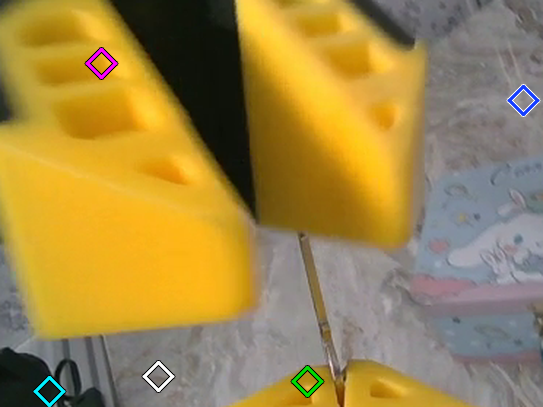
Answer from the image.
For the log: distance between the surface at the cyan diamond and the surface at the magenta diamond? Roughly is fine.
48 centimeters
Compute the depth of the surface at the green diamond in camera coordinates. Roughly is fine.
9 centimeters
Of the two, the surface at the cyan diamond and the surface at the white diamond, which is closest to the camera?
the surface at the cyan diamond
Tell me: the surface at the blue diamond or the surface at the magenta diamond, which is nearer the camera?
the surface at the magenta diamond
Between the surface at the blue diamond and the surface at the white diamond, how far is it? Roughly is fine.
46 centimeters
